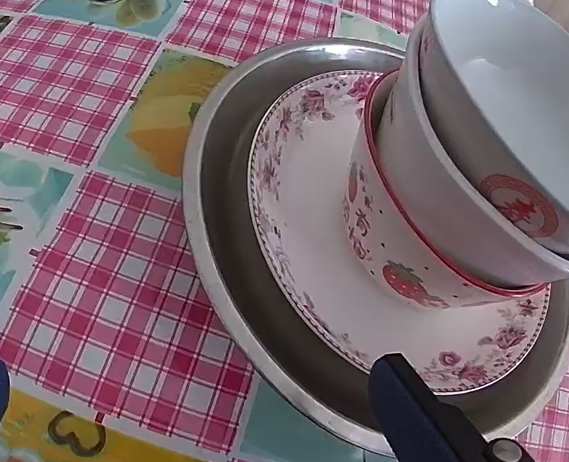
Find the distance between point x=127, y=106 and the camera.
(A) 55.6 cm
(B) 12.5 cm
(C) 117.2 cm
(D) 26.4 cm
(D)
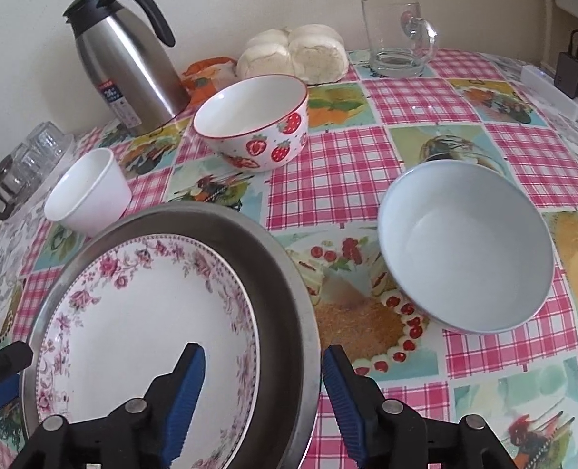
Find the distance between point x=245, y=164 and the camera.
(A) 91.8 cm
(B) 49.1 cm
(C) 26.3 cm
(C)
